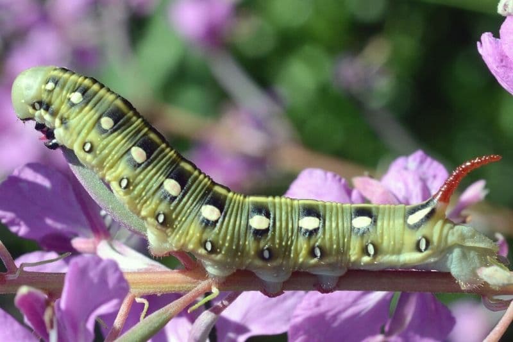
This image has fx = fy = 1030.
**Question:** The purple petal at (x=88, y=296) is less than 54 mm from camera, true?
**Answer:** no

**Question:** What's the z-distance of point (x=308, y=227) from the camera? Give it in mm. A rough figure will do. Digits only.
**Answer:** 139

**Question:** how far away is point (x=22, y=221) from the camera in this shot
Give it in mm. A rough figure will do. Digits only.
**Answer:** 154

**Question:** Please estimate how far point (x=308, y=227) lies from the purple petal at (x=88, y=296). Give it in mm. A rough figure will do. Digits only.
**Answer:** 32

**Question:** Give the depth of point (x=254, y=245) relative to the camera. Give it in mm. A rough figure will do. Digits only.
**Answer:** 137

**Question:** need distance point (x=22, y=221) to point (x=275, y=229)
Give it in mm. A rough figure will do. Digits only.
**Answer:** 41

**Question:** Give me the range from the camera to point (x=275, y=229). Give it in mm. A rough figure will do. Digits only.
**Answer:** 138

